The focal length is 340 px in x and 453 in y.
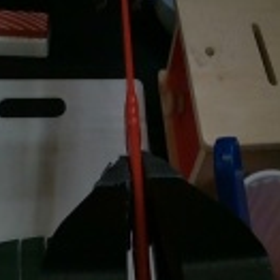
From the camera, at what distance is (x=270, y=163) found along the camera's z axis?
1.005ft

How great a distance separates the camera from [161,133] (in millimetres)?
405

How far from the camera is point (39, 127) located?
383 mm

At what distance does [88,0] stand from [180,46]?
0.622 ft

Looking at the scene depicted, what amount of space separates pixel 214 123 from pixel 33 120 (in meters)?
0.214

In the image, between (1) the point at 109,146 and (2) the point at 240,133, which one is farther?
(1) the point at 109,146

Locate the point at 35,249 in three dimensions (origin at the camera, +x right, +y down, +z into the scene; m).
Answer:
(-0.092, 0.072, 0.289)

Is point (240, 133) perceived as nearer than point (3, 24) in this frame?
Yes

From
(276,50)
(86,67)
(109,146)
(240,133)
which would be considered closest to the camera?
(240,133)

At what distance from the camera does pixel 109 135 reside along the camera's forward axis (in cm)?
39.2

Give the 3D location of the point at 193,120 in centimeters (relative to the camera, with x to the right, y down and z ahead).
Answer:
(4.8, -1.3, 30.7)

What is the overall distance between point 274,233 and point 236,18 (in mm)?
159

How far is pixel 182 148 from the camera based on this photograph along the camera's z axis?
1.137ft

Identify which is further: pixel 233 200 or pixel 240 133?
pixel 240 133

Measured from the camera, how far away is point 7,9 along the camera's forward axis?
453 mm

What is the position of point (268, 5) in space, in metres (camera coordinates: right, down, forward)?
(0.133, -0.105, 0.353)

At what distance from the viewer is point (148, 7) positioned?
1.614ft

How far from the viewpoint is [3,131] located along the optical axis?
0.373 meters

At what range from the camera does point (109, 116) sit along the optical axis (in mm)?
403

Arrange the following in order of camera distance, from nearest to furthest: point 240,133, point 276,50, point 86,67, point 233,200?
1. point 233,200
2. point 240,133
3. point 276,50
4. point 86,67

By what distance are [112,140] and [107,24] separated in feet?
0.476

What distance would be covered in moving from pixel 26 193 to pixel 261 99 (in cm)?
24.2

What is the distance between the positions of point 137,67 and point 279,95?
19.2cm
